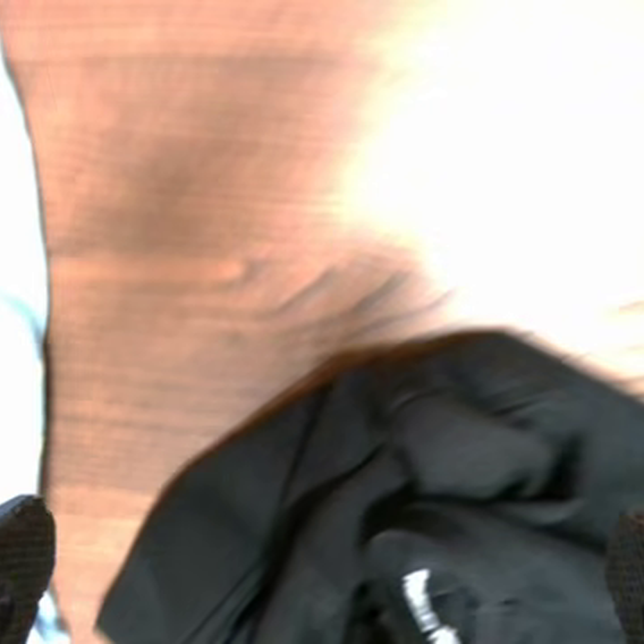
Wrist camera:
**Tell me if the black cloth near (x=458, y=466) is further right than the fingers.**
Yes

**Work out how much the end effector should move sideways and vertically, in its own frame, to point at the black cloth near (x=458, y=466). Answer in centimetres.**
right: 5.2, then down: 8.9

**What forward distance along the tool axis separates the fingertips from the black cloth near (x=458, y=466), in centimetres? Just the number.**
12.2

